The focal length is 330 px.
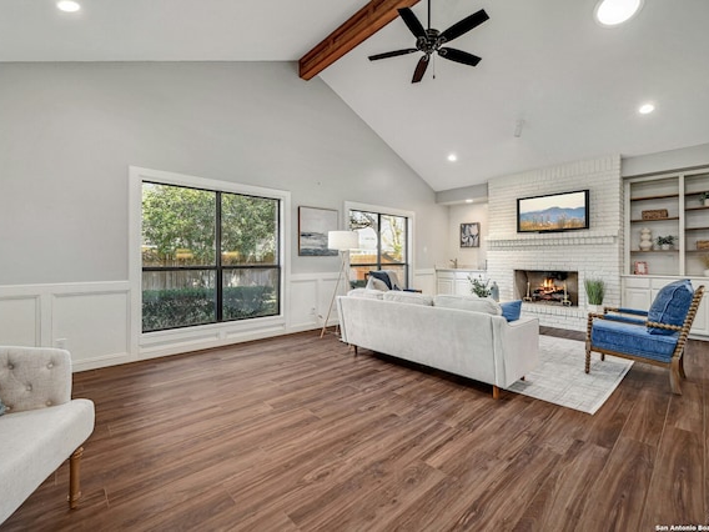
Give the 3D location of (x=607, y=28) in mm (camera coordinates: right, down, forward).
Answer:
(2767, -2599, 3550)

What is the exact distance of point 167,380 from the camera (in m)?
3.33

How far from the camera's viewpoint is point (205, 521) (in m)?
1.54

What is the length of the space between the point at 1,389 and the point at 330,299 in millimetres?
4304

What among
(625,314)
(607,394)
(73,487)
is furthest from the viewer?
(625,314)

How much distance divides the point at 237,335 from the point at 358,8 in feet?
14.6

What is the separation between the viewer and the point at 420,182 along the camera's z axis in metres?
7.51

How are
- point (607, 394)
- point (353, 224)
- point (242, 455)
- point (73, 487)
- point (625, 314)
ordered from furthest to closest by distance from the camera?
point (353, 224)
point (625, 314)
point (607, 394)
point (242, 455)
point (73, 487)

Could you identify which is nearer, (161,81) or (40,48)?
(40,48)

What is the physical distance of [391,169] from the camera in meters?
6.83

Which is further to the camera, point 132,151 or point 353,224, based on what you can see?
point 353,224

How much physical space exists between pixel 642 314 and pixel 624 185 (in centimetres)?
316

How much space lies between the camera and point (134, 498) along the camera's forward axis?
5.56ft

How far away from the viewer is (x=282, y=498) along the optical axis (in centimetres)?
168

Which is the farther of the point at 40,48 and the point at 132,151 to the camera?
the point at 132,151

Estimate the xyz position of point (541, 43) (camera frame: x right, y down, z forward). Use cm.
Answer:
(226, -269, 394)

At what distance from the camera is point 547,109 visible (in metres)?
4.81

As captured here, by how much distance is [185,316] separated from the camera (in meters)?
4.35

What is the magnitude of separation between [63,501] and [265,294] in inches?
138

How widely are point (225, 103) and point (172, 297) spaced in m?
2.68

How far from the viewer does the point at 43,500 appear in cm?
169

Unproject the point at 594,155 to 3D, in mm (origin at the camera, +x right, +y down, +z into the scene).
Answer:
(3966, -1821, 5357)

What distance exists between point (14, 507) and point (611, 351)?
4.22 m
